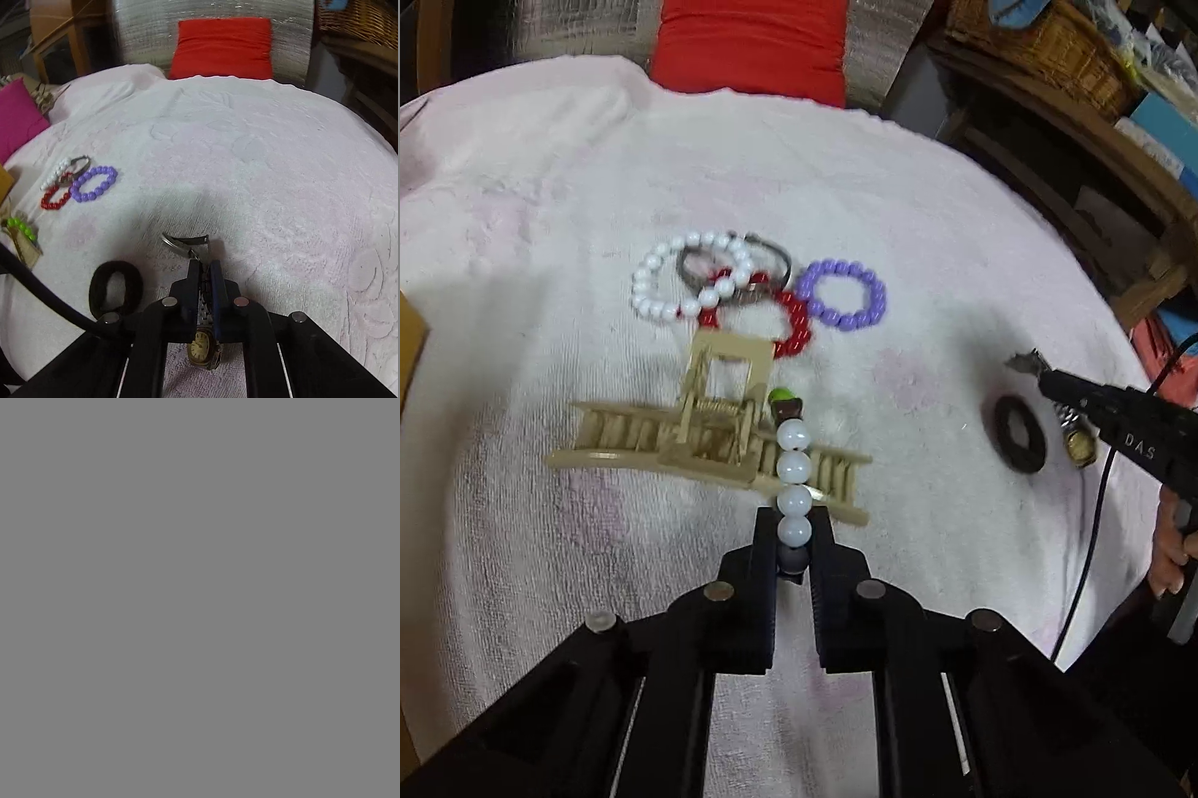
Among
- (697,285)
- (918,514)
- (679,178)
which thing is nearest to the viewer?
(918,514)

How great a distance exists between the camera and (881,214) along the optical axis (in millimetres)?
278

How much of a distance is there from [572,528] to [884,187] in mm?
366

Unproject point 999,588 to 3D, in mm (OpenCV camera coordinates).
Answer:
(99, 91, 148)

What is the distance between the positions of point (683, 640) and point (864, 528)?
101mm

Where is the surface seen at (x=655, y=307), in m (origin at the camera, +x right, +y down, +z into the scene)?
(-0.069, -0.045, 0.172)

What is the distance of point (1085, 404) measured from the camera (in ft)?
0.586

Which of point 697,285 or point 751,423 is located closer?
point 751,423

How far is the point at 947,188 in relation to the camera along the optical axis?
15.50 inches

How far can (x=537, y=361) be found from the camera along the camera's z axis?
144 millimetres

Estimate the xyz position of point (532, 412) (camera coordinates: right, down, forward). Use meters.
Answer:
(-0.113, 0.004, 0.131)

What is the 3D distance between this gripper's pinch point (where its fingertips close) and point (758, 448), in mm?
29

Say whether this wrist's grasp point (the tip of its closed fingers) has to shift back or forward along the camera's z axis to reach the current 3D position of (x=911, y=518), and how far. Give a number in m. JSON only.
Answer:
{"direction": "forward", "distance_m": 0.026}

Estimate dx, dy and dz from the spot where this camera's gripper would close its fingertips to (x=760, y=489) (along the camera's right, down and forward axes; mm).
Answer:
(-10, -8, 11)

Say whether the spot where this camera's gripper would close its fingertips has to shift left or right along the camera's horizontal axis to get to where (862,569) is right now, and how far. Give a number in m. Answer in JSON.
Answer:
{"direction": "right", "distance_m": 0.021}

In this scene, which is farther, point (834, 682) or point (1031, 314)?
point (1031, 314)

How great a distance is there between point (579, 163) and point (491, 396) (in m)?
0.232

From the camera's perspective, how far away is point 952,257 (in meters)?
0.281

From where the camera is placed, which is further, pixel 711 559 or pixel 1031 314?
pixel 1031 314

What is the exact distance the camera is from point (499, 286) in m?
0.156

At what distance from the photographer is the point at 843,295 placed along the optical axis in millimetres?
213

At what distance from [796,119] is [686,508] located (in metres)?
0.494

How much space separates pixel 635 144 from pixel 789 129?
18.9 cm

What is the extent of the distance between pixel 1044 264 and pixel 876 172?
243 mm

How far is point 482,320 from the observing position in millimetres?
144

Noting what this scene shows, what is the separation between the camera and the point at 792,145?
1.073 feet

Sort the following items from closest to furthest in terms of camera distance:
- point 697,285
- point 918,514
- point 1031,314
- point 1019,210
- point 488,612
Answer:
point 488,612
point 918,514
point 697,285
point 1031,314
point 1019,210
